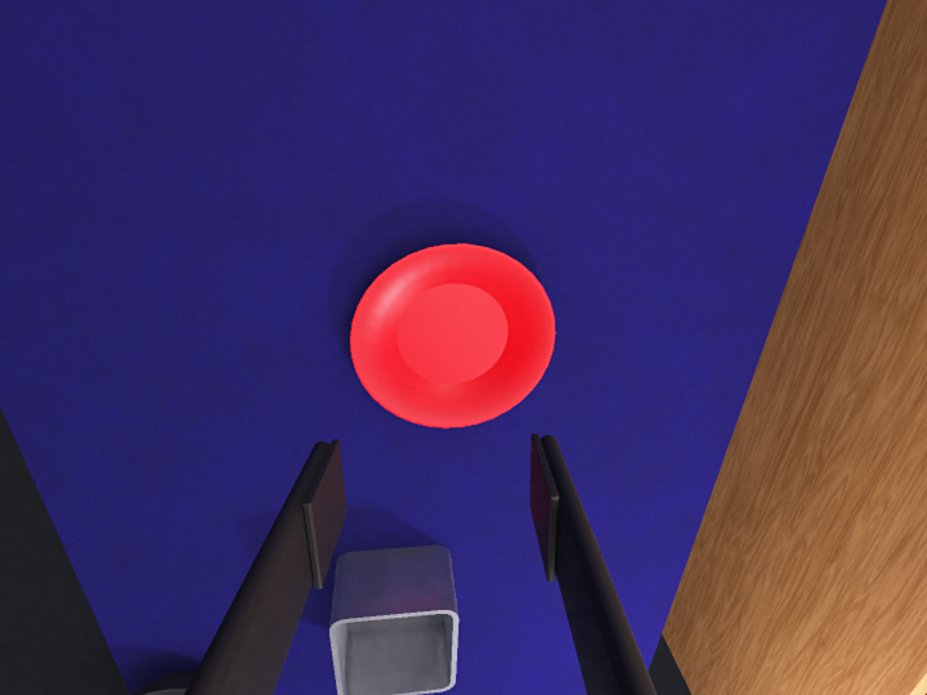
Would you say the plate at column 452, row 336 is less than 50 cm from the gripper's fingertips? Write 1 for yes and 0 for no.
1
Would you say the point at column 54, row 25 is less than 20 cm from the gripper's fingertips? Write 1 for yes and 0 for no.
0
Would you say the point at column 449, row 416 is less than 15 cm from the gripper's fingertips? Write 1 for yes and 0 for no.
0
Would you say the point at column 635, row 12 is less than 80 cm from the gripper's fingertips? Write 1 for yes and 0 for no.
1
